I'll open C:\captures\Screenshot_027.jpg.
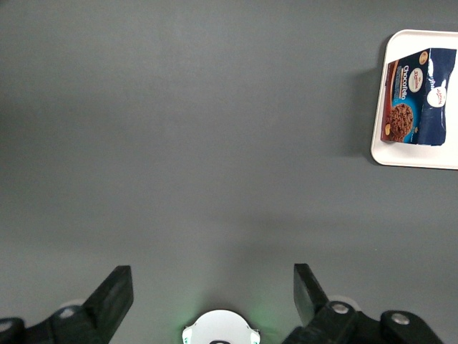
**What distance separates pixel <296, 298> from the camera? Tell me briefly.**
Depth: 14.4 cm.

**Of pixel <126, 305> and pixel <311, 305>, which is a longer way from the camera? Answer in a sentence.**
Pixel <126, 305> lies farther out.

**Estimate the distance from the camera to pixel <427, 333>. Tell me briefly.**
8.9 cm.

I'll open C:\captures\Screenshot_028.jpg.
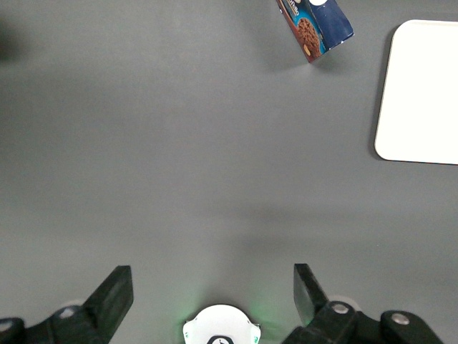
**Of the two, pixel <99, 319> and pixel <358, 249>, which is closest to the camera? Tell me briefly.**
pixel <99, 319>

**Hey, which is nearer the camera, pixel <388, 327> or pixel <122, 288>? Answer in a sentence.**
Pixel <388, 327> is nearer the lens.

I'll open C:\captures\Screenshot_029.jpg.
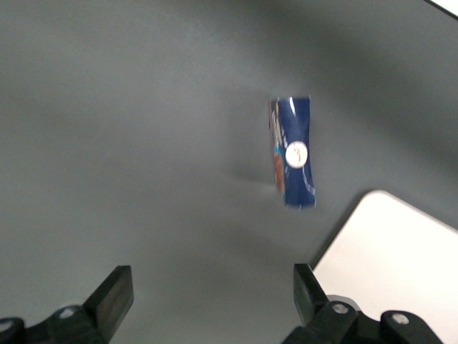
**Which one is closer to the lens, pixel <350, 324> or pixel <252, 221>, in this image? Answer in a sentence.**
That's pixel <350, 324>.

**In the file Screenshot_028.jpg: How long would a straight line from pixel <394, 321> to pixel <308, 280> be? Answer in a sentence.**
That's roughly 3.9 cm.

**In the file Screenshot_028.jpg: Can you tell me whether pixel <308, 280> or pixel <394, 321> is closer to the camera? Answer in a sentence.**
Pixel <394, 321> is in front.

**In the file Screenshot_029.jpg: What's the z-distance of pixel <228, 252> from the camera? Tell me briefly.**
48.5 cm, roughly.

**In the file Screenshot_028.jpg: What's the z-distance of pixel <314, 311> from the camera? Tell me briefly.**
Somewhere near 11.2 cm.

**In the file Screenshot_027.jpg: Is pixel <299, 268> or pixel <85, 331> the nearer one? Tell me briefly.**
Should be pixel <85, 331>.

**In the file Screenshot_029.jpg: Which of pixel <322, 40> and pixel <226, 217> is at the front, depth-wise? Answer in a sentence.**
Pretty sure it's pixel <322, 40>.

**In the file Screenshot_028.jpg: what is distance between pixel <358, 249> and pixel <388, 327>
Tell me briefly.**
55.0 cm

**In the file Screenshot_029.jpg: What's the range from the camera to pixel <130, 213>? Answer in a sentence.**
I'd say 47.1 cm.

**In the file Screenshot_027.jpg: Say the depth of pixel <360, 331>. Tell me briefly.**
9.8 cm or so.

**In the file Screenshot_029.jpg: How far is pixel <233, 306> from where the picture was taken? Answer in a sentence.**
Pixel <233, 306> sits about 50.9 cm away.

